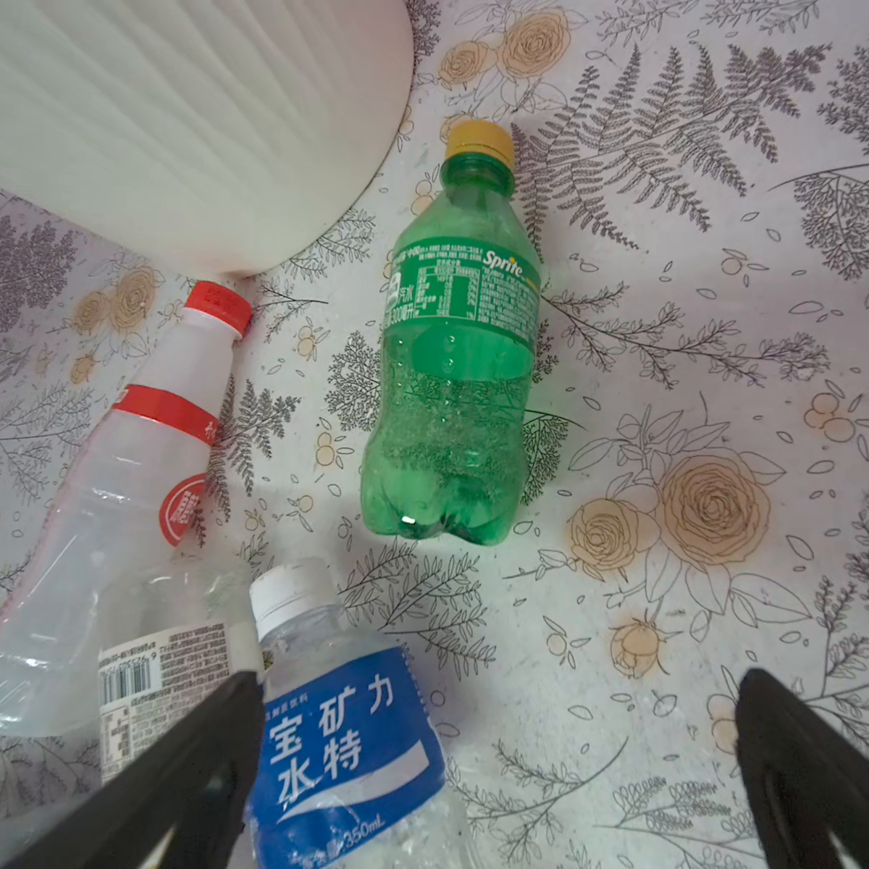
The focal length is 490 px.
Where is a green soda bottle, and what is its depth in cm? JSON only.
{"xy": [443, 475], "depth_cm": 16.8}
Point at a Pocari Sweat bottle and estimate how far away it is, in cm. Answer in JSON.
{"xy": [351, 804], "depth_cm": 14.5}
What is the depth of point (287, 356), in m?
0.268
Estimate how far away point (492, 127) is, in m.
0.203
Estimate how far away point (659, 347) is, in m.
0.203
